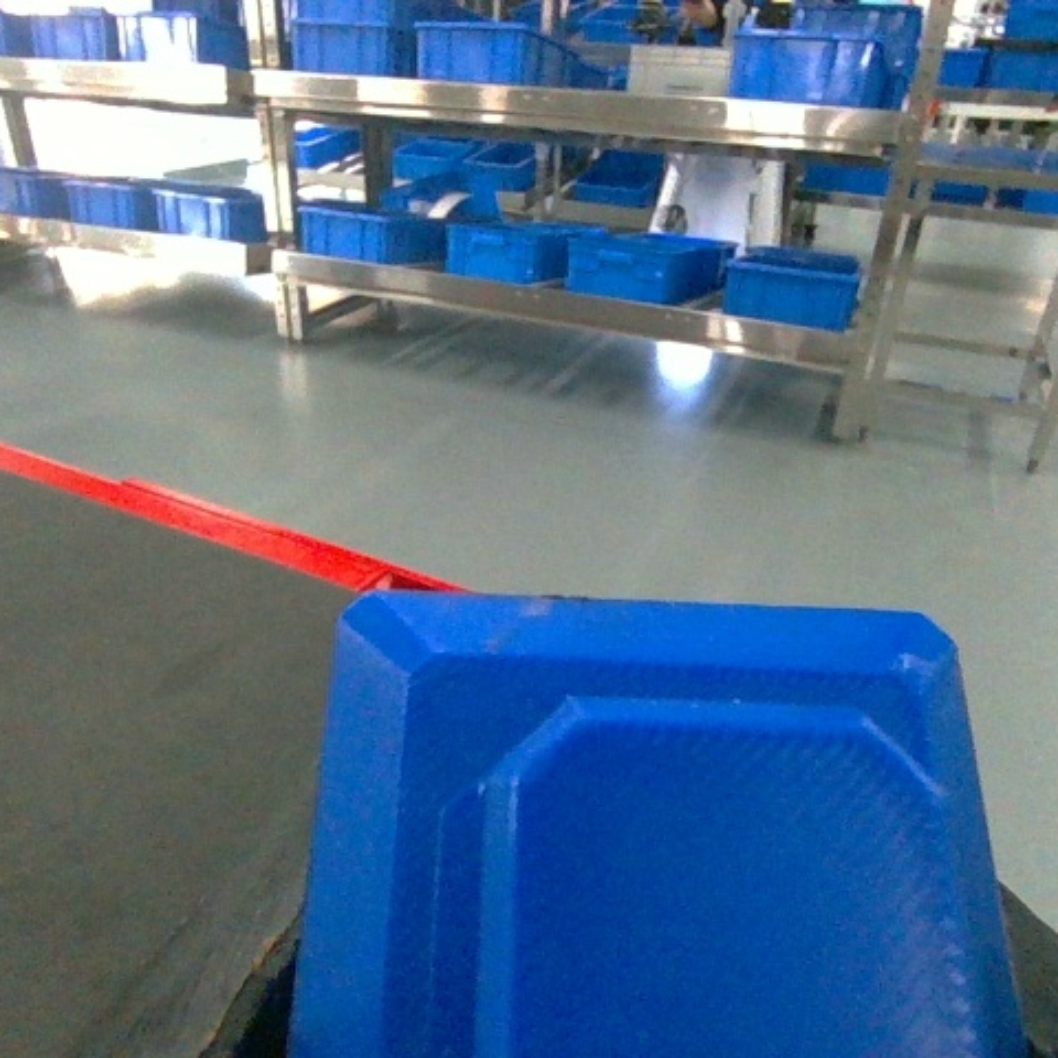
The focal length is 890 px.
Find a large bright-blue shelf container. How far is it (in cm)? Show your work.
Pixel: (622, 827)
Endpoints: (316, 825), (986, 825)
Size in pixels = 986 − 316 = 670 px
Physical size ≈ 4.9 cm
Depth = focal length × physical size / size in pixels = 890 × 4.9 / 670 = 6.5 cm
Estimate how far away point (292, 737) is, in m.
0.412
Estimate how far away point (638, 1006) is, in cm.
6.1
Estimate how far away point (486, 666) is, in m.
0.063
